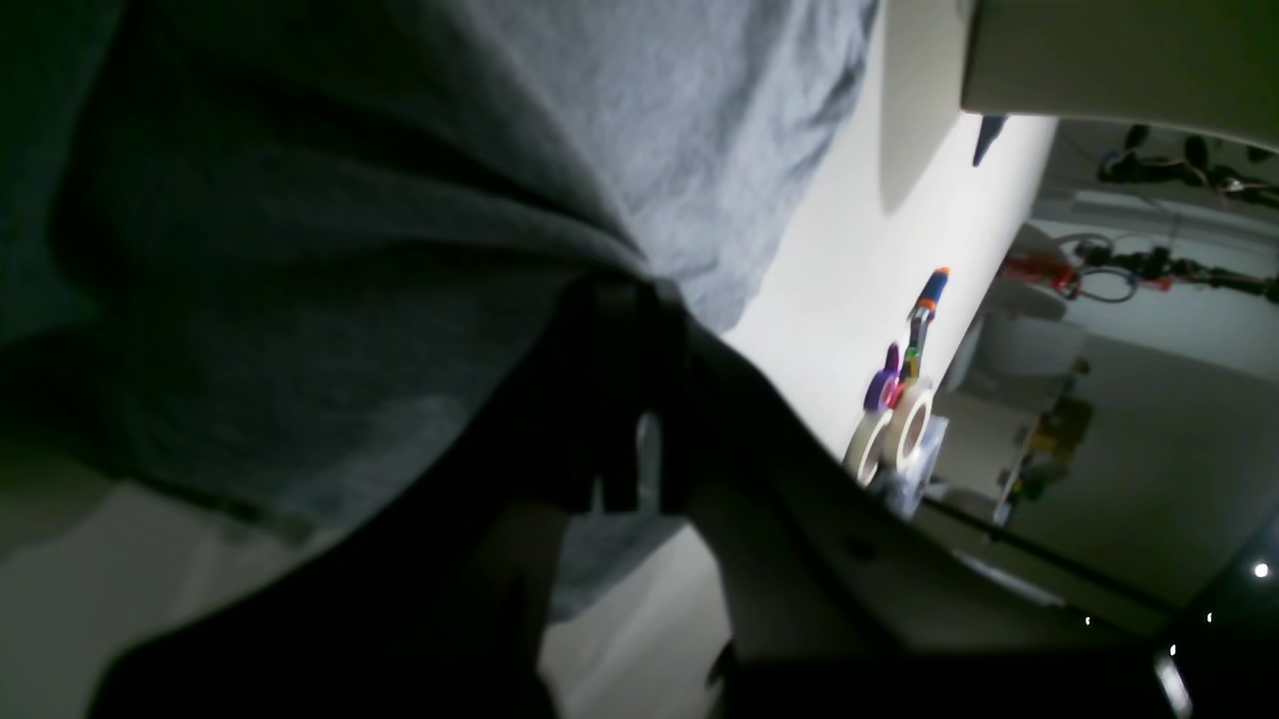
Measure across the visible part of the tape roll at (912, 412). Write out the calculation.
True span ≈ 12.5 cm
Edges: (891, 467), (924, 381)
Apparent span = √((924 − 891)² + (467 − 381)²) = 92 px
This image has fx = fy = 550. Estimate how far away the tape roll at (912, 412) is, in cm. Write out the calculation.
Distance from the camera = focal length × true span / apparent span = 550 × 12.5 / 92 = 74.7 cm
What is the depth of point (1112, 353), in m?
3.610
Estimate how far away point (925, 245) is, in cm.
65.6
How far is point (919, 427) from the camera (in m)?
0.784
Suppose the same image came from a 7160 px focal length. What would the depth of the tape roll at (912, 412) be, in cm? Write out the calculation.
Distance from the camera = focal length × true span / apparent span = 7160 × 12.5 / 92 = 972.8 cm
